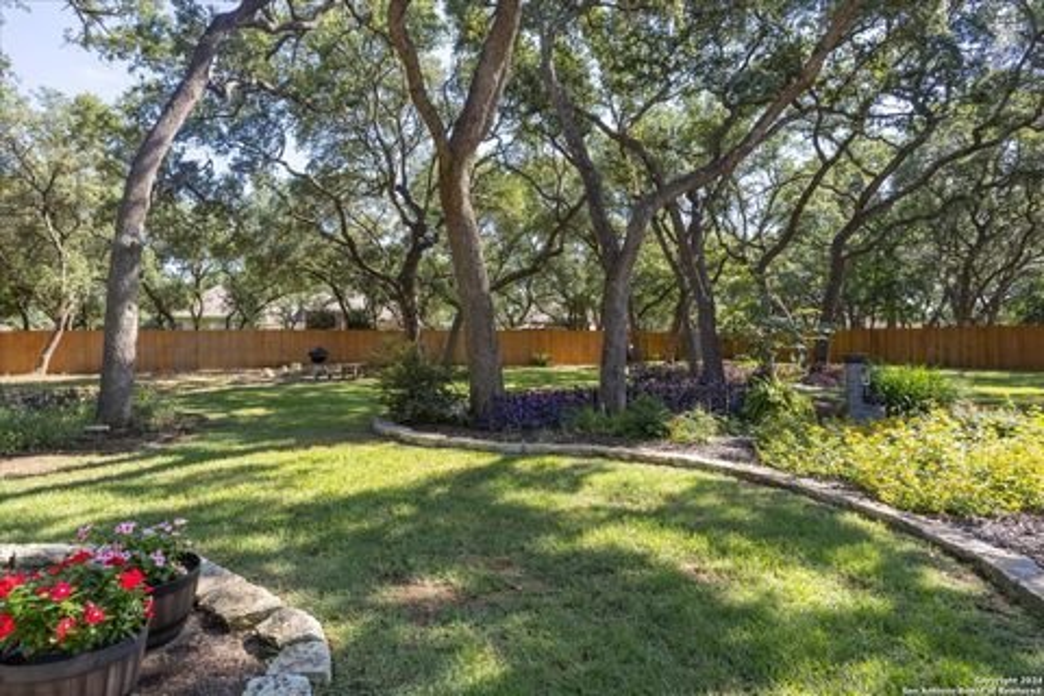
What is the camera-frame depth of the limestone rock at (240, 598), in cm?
276.8
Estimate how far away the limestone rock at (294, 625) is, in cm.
252.5
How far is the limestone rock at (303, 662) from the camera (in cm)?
229.3
